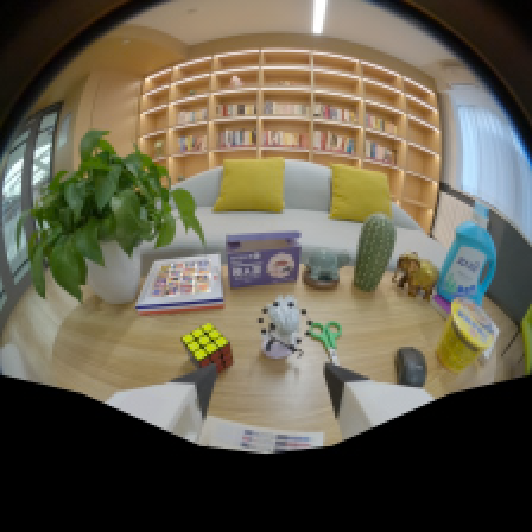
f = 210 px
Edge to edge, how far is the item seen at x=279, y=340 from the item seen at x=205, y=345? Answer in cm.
5
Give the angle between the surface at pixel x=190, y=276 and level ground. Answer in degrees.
2
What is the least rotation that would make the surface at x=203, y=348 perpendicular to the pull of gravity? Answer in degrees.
3
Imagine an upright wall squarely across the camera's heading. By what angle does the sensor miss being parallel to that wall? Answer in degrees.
31
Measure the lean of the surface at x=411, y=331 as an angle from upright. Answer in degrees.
90
